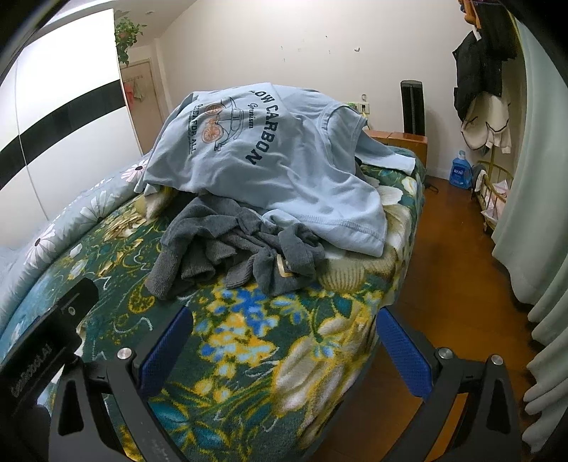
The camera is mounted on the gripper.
Prompt: camera to the spot at (187,160) distance pls
Use a full sentence.
Response: The spot at (187,160) sits 23.5cm from the camera.

Prompt: camera to the spot at (206,304) distance pls
Use a full sentence.
Response: The spot at (206,304) sits 19.4cm from the camera.

Prompt: camera to the spot at (378,140) distance pls
Use a full sentence.
Response: The spot at (378,140) sits 52.2cm from the camera.

Prompt: camera to the spot at (263,178) distance pls
Use a full sentence.
Response: The spot at (263,178) sits 24.2cm from the camera.

